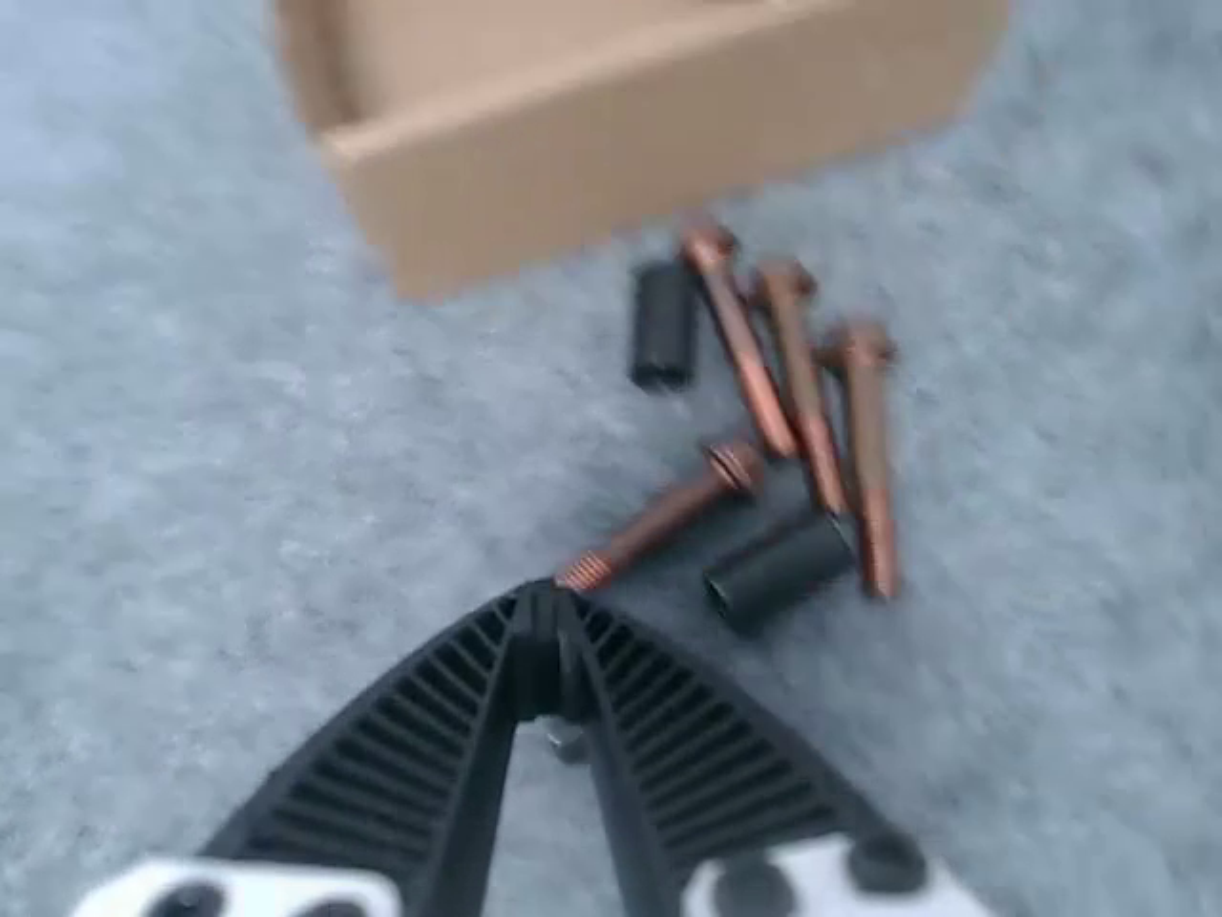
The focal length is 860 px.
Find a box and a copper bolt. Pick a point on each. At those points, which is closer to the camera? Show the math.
Box: pixel (493, 134), depth ≈ 21.5 cm
Copper bolt: pixel (711, 247), depth ≈ 24.9 cm
Compare the depths: 21.5 < 24.9
Answer: box
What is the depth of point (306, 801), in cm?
8.7
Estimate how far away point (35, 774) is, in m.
0.220
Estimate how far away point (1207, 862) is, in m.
0.189
